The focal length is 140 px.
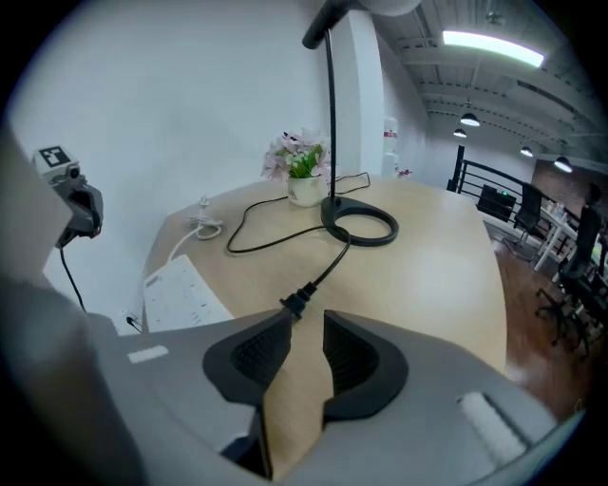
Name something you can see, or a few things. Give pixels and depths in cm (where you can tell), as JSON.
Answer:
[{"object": "black cord", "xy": [324, 271]}, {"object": "lamp plug", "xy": [293, 302], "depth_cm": 14.1}]

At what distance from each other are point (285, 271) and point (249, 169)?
757 millimetres

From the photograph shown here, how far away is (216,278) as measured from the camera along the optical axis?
0.648ft

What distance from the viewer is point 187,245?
287mm

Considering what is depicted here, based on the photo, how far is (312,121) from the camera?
0.87m

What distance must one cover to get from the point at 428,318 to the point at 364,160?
4.163ft

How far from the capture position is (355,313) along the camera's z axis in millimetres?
141

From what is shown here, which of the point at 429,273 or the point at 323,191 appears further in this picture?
the point at 323,191

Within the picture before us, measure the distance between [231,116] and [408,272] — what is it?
0.93 m

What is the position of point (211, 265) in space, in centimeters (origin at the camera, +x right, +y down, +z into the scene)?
(-16.4, 4.2, 22.3)

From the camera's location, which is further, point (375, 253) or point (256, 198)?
point (256, 198)

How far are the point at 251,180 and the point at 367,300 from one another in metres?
0.84

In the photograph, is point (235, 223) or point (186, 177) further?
point (186, 177)

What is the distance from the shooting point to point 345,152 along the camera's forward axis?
1053 millimetres

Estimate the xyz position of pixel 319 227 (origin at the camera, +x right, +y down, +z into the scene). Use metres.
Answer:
(0.029, -0.028, 0.286)

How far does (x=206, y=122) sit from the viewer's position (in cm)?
48.2

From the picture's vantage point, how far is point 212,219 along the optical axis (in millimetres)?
332

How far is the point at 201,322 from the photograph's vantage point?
0.11 meters
